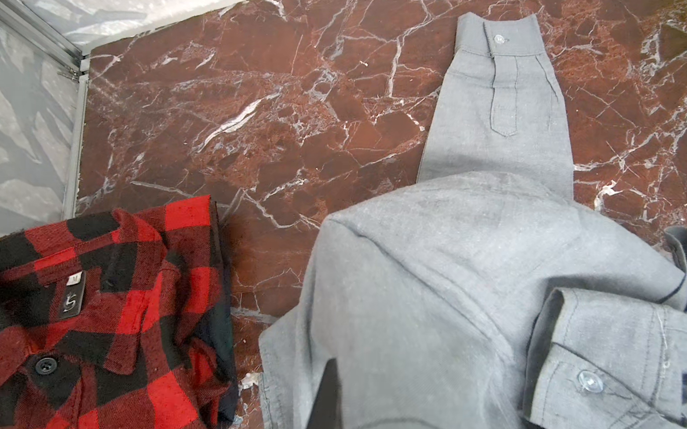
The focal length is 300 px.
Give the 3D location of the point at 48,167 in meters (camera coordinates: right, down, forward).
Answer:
(-0.432, -0.065, 0.440)

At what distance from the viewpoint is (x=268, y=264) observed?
322mm

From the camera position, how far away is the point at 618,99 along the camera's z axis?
307 millimetres

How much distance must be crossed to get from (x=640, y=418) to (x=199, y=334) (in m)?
0.32

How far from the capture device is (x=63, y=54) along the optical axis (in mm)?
468

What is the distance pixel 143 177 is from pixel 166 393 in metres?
0.26

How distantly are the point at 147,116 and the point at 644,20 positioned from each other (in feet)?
2.02

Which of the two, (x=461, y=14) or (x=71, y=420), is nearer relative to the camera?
(x=71, y=420)

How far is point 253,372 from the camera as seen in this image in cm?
29.6

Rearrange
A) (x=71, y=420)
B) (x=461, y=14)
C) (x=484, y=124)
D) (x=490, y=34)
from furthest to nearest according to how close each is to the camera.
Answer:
(x=461, y=14) > (x=490, y=34) > (x=484, y=124) > (x=71, y=420)

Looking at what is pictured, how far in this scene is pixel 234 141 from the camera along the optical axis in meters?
0.37

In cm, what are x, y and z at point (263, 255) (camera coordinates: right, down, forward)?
(-8.7, 4.2, 32.5)

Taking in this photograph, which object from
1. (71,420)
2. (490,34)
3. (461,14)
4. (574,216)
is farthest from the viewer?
(461,14)

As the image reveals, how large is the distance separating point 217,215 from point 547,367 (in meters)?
0.31

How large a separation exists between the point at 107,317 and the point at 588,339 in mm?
353

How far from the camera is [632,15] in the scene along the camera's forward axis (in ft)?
1.07

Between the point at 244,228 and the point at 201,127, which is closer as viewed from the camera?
the point at 244,228

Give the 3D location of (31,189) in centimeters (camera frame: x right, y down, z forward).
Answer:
(-42.8, -3.3, 41.3)

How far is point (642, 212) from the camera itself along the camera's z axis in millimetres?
275

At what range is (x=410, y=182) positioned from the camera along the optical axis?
0.32 m

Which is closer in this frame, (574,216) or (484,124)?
(574,216)

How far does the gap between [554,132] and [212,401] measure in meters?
0.40

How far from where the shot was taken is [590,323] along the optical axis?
18.0 cm
